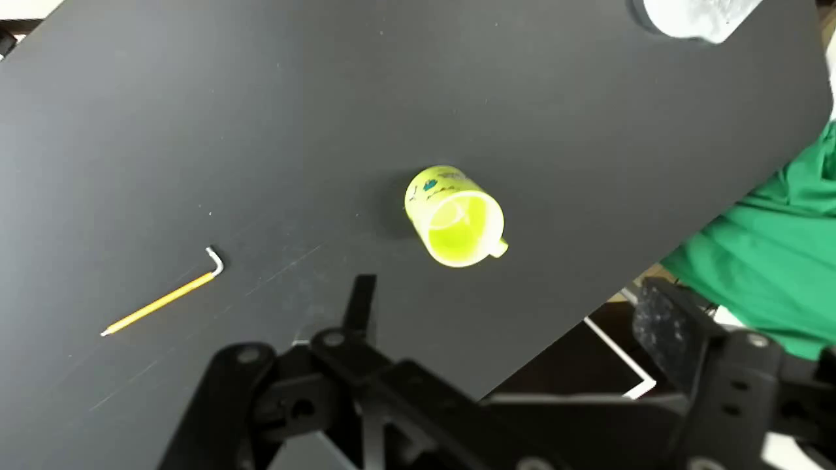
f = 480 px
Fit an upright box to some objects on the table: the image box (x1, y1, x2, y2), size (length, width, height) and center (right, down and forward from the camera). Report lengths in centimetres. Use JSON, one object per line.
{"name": "yellow mug", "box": [404, 165, 507, 267], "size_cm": [8.8, 8.8, 9.6], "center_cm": [3.4, -2.6, 53.8]}

